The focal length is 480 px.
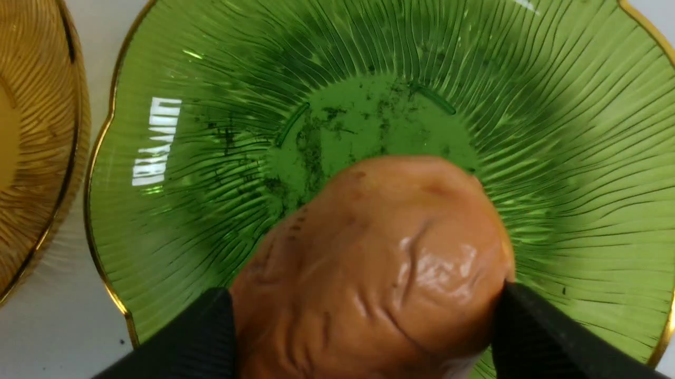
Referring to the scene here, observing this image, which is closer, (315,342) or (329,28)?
(315,342)

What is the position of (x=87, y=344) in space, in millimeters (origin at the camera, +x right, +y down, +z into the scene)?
(-139, 78, 257)

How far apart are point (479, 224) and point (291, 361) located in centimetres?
5.0

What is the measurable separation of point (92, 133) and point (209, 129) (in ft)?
0.205

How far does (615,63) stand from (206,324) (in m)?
0.184

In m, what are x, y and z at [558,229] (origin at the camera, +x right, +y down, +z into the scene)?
(0.091, 0.014, 0.208)

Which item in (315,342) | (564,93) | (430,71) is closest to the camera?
(315,342)

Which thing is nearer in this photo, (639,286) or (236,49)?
(639,286)

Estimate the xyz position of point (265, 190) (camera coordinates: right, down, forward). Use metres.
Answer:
(-0.042, -0.004, 0.244)

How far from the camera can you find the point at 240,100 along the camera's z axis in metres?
0.244

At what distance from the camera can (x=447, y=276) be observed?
0.099 m

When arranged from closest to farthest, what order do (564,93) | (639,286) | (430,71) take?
1. (639,286)
2. (564,93)
3. (430,71)

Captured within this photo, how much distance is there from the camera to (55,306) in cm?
26.3

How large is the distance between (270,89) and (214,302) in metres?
0.160

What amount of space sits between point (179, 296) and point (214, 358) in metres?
0.136

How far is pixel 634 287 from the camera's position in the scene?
0.181 m

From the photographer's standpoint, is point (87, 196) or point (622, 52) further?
point (87, 196)

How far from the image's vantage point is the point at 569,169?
0.209 meters

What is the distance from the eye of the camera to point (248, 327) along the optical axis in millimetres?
108

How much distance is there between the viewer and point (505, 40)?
0.217 metres

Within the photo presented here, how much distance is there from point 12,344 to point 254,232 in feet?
0.509

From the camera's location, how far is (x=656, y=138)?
0.604 ft

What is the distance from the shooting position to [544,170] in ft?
0.705
